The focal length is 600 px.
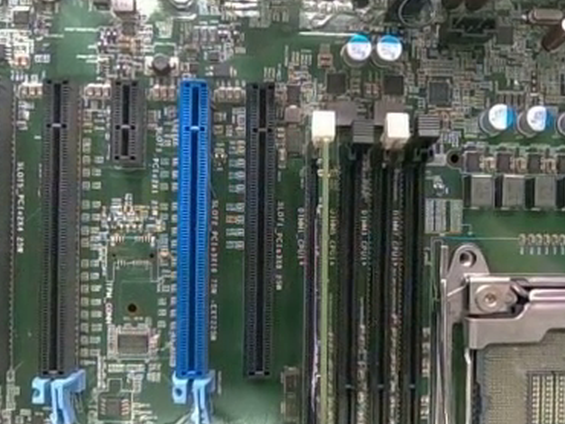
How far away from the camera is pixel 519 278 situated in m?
0.19

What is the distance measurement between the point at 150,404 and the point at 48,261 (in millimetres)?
55

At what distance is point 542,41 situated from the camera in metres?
0.20

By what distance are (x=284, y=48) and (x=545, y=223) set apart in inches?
4.08

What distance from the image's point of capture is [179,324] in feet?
0.60

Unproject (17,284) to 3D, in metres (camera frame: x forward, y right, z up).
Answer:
(0.189, -0.083, -0.023)

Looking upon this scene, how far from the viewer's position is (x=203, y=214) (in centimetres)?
18.6

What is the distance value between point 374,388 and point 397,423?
0.046ft

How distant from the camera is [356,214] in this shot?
192mm

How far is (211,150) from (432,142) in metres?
0.07

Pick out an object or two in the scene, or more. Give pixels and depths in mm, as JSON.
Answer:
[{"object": "CPU socket", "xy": [553, 398], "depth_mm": 193}, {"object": "ram", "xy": [326, 292], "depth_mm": 188}]

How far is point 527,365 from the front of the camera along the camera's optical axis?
192 mm

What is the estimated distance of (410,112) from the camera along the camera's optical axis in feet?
0.65

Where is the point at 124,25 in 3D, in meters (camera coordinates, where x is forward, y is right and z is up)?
(0.194, -0.050, 0.059)

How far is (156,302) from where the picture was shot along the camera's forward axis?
0.626 feet
